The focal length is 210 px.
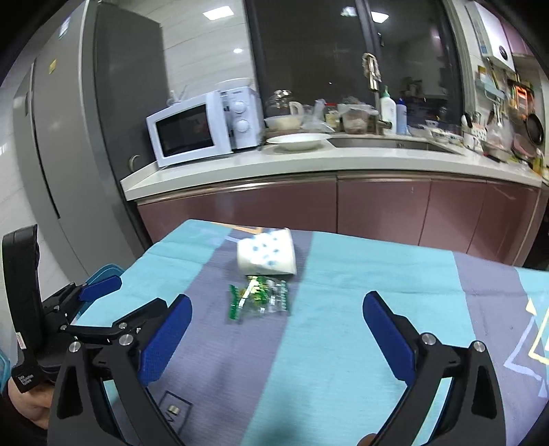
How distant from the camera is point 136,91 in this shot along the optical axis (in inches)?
24.61

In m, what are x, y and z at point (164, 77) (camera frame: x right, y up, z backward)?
(-0.633, 0.908, -0.805)

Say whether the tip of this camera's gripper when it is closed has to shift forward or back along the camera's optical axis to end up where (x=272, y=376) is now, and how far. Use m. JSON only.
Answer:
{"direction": "forward", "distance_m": 0.056}

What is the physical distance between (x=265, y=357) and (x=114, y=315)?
270mm

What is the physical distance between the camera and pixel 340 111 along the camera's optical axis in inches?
35.12

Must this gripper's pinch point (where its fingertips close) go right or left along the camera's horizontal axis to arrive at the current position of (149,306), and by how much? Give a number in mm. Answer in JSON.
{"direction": "left", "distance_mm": 102}

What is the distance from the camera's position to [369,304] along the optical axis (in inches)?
4.15

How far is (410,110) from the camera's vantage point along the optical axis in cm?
99.1

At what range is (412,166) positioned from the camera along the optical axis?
52.6 centimetres

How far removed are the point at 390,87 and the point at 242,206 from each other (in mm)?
1209

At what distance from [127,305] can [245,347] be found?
8.99 inches

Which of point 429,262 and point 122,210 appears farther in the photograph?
point 122,210

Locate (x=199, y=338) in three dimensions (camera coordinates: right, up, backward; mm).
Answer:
(-97, -128, -231)

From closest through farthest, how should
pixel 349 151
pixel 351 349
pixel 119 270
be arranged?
pixel 351 349 → pixel 119 270 → pixel 349 151

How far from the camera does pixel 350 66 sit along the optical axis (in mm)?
865

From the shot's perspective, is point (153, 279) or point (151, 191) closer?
point (153, 279)

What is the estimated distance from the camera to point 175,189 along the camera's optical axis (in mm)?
625

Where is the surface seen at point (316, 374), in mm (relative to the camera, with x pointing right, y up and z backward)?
(41, -141, -180)

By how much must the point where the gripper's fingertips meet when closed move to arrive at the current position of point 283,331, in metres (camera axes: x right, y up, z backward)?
(0.007, -0.075, -0.102)

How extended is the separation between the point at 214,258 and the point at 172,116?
66.3 centimetres

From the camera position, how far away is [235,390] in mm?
173

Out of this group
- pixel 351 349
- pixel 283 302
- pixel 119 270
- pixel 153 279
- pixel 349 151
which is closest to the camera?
pixel 351 349

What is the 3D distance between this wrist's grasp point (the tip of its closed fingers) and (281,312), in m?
0.140

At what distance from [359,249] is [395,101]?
1.085m

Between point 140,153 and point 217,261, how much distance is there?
74.5 centimetres

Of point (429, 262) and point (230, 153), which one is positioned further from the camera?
point (230, 153)

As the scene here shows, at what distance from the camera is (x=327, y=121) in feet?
3.190
